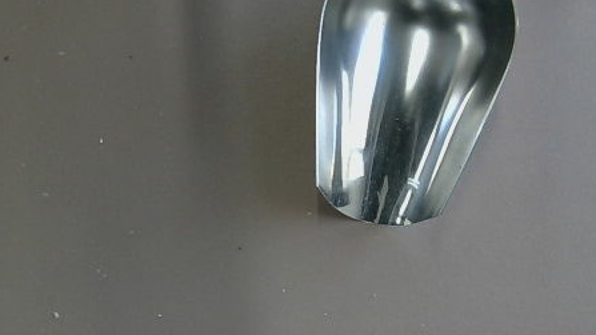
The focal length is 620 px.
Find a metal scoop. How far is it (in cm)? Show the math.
Pixel: (418, 18)
Opposite edges: (319, 59), (507, 63)
Span in the image = sqrt((507 - 319)^2 + (63 - 59)^2) = 188 px
Physical span ≈ 9.3 cm
Depth = focal length * physical span / span in the image = 620 * 9.3 / 188 = 30.7 cm
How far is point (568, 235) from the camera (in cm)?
33.9
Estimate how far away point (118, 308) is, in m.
0.339
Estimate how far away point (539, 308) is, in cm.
33.8
